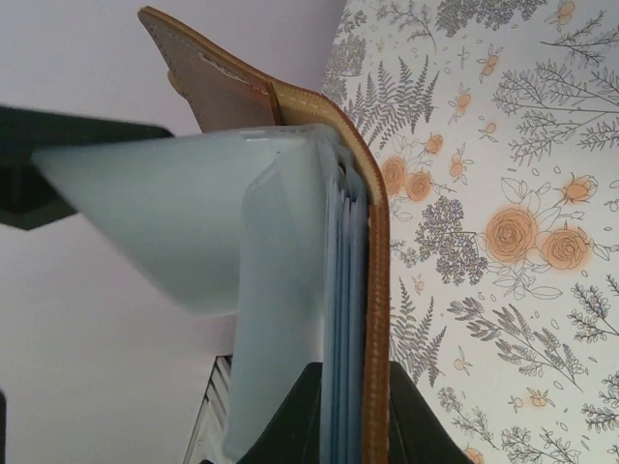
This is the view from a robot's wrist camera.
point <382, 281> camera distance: 3.0 inches
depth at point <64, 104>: 18.9 inches
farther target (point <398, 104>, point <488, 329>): point <398, 104>
